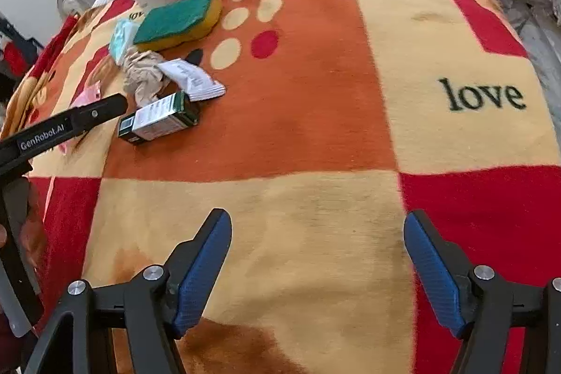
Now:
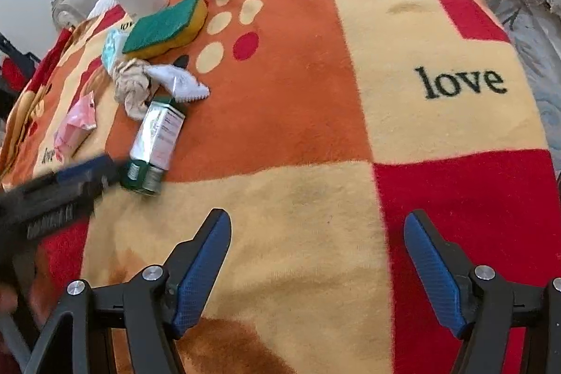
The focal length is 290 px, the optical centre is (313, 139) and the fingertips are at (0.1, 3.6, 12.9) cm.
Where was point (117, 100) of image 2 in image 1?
[127, 90]
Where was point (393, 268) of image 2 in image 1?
[416, 278]
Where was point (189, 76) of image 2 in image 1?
[203, 74]
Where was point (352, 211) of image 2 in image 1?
[378, 220]
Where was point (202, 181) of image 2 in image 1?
[217, 183]
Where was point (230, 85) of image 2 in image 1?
[247, 84]
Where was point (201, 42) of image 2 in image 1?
[217, 38]
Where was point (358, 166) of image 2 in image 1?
[384, 175]
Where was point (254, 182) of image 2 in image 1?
[273, 186]
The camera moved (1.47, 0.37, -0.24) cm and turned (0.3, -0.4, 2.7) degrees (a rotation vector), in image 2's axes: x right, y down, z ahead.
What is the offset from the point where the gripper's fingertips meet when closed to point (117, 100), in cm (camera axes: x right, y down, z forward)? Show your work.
Same point in image 1: (127, 90)
Lens distortion: too large to triangulate
Depth by eye ≈ 24.5 cm
Right of the camera ≈ -20.0 cm
Down from the camera ≈ -4.0 cm
Offset = (right, down, depth) - fingertips = (-20.0, -4.0, 24.5) - (0.1, 3.6, 12.9) = (-20.1, -7.6, 11.6) cm
Between the fingers? no
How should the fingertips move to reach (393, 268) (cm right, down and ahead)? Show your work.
Same point in image 1: (416, 278)
Lens distortion: too large to triangulate
Depth by eye ≈ 11.5 cm
Right of the camera ≈ 3.5 cm
Down from the camera ≈ 5.7 cm
Offset = (right, down, depth) - fingertips = (3.5, 5.7, 11.5) - (0.1, 3.6, 12.9) = (3.4, 2.1, -1.4) cm
Between the fingers? maybe
